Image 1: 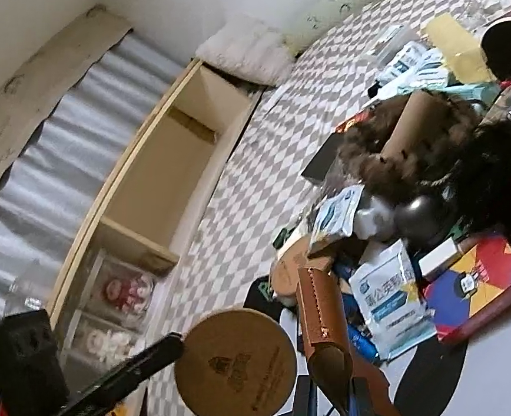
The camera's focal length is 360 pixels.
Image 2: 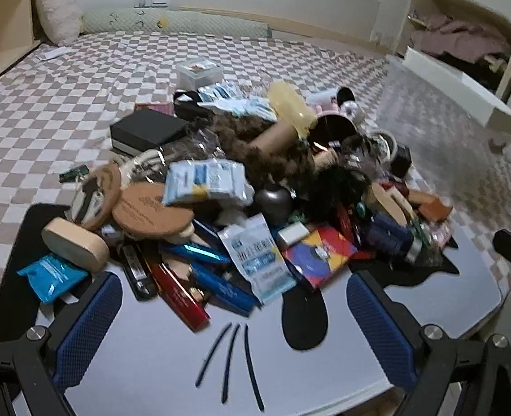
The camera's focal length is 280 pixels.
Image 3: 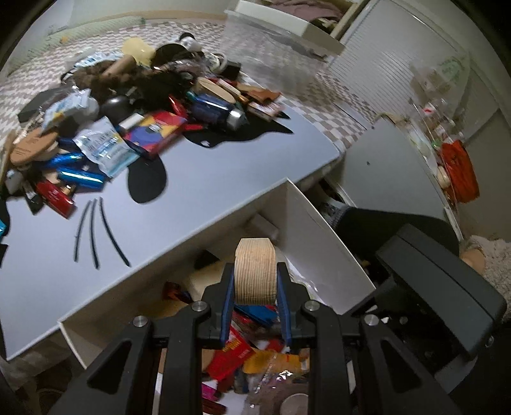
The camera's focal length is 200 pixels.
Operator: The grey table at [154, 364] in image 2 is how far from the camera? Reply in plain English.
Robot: It's about 22.4 cm away.
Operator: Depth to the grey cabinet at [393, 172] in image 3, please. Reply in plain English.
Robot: The depth is 39.2 cm.
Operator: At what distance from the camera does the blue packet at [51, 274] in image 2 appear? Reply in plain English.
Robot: The depth is 23.4 cm.
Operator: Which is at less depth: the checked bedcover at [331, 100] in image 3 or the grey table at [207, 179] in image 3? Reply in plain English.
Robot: The closer one is the grey table.
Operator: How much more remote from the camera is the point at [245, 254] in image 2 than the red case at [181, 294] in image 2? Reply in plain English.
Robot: by 4.3 cm
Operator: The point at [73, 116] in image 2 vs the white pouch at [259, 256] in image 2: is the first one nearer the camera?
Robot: No.
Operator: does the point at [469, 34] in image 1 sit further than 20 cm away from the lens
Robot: Yes.
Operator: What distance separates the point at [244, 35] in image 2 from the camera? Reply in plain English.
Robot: The camera is 109.9 cm from the point at [244, 35] in image 2.
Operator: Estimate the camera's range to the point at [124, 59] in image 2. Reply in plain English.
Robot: 73.4 cm.
